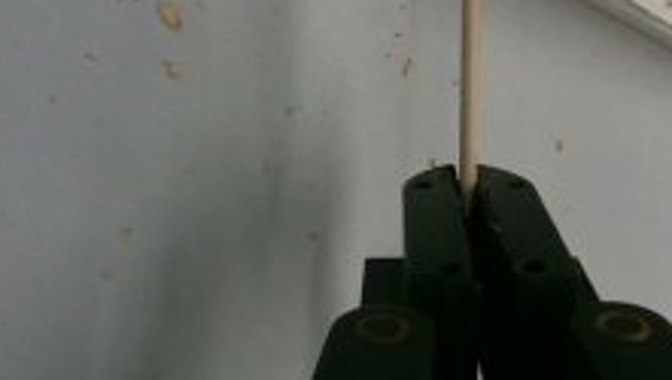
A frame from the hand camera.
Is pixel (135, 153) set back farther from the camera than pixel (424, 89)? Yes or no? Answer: No.
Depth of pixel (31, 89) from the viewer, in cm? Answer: Approx. 9.4 cm.
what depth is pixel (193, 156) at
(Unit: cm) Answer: Approx. 10.8 cm.
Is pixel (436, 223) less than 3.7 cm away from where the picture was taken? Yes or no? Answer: No.
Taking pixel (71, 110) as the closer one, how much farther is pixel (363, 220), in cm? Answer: Approx. 3.2 cm.
